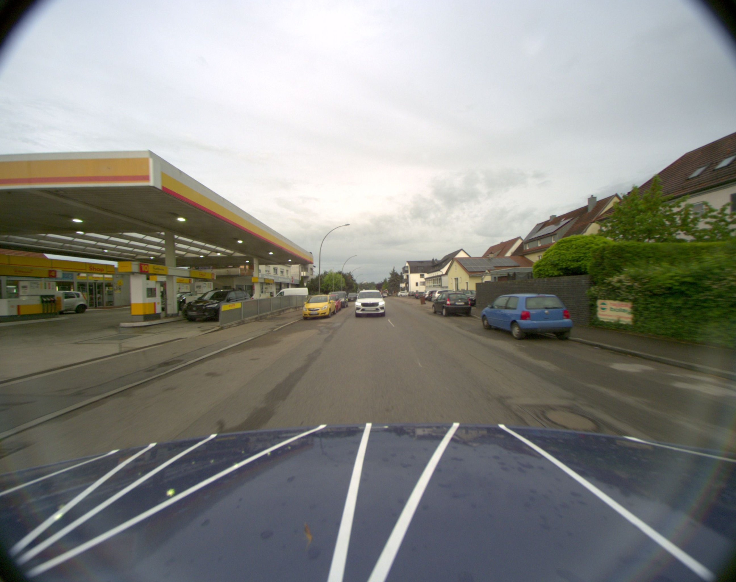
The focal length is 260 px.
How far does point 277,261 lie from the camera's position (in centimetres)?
2886

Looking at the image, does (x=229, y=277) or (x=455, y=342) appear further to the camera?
(x=229, y=277)

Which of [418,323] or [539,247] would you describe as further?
[539,247]

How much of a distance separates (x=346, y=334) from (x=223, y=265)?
1111 inches

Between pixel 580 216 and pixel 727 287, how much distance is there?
35259mm

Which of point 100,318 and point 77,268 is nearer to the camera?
point 100,318

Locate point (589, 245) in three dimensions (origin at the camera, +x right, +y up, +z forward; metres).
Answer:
(10.03, 2.19, 11.80)

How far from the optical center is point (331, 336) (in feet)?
32.3

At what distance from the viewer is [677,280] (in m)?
6.56

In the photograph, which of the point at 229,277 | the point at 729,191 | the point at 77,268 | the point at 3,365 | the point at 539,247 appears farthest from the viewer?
the point at 539,247

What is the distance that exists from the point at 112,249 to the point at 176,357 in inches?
797

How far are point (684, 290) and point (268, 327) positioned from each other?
14.7 m

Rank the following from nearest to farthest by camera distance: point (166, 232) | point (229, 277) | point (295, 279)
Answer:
point (166, 232) < point (229, 277) < point (295, 279)

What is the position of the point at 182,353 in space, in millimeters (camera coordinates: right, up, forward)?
(-5556, -1779, 7694)

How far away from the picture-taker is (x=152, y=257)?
78.1 ft

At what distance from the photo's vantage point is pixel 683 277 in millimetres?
6744

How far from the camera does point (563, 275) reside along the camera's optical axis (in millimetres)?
12736

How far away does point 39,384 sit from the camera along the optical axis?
17.1ft

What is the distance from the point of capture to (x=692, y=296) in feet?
20.8

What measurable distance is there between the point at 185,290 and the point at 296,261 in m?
10.8

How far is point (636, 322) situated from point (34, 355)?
58.6 ft

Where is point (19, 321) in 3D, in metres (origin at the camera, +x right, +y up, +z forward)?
(-17.24, -1.35, 12.72)

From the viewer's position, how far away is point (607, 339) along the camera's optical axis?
26.6ft
